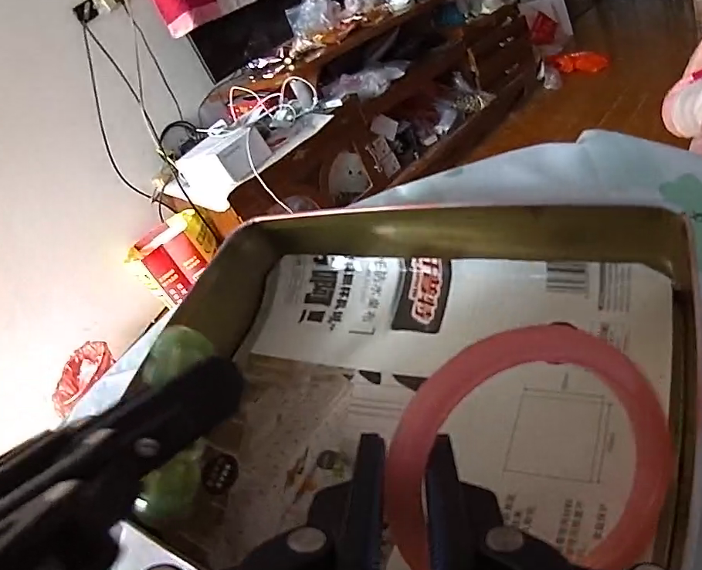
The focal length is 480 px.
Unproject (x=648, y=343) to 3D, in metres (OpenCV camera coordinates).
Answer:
(0.103, 0.019, 0.141)

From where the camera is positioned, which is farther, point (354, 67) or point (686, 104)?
point (354, 67)

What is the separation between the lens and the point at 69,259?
1227 millimetres

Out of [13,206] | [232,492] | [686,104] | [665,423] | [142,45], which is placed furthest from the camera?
[142,45]

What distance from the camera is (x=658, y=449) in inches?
3.87

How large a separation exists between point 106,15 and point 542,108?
5.026 feet

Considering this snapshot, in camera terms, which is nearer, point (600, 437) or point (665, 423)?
point (665, 423)

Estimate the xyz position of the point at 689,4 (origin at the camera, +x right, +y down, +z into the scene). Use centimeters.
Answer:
(222.3, -202.6, 220.0)

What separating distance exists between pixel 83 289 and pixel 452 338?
4.540ft

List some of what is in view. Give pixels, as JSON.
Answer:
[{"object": "pink bangle", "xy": [535, 443]}, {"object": "green bracelet", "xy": [180, 351]}]

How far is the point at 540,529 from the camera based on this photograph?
11.6 cm

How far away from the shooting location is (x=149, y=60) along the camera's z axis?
1.209 meters

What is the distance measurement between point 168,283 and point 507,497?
1.229 metres

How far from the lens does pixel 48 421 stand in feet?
4.127

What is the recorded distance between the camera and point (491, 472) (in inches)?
5.42

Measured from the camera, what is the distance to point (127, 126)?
1233 millimetres

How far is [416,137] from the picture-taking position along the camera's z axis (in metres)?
1.443

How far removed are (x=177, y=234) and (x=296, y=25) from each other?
68.6 centimetres
